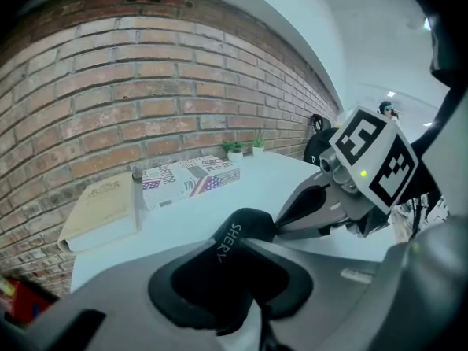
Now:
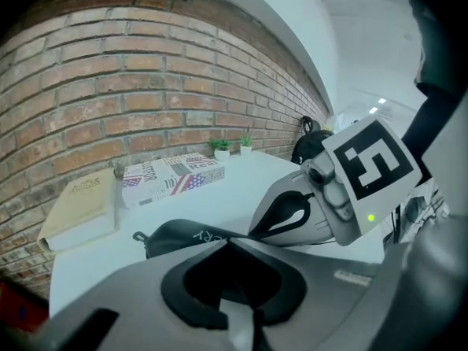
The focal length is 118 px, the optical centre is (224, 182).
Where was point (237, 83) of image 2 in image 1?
[246, 86]
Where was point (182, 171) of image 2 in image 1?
[199, 173]
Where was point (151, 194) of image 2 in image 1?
[171, 196]
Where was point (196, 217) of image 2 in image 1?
[216, 217]
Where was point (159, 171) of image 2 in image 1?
[177, 174]
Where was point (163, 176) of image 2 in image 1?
[181, 179]
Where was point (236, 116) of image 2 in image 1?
[247, 118]
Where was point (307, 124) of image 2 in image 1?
[318, 122]
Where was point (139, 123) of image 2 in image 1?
[155, 129]
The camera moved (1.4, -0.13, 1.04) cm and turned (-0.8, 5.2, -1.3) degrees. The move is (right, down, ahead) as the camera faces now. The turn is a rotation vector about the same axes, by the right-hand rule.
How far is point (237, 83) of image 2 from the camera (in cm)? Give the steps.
Match in image 1: (246, 86)
Lens distortion: too large to triangulate
Estimated depth ~ 40.9 cm
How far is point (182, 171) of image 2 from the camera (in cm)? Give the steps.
Match in image 1: (199, 173)
Lens distortion: small
Corrected for the turn = (199, 173) rotated by (0.8, -5.2, 1.3) degrees = (188, 170)
Disparity in x = 188 - 182 = 6 px, too small to triangulate
Estimated depth ~ 29.2 cm
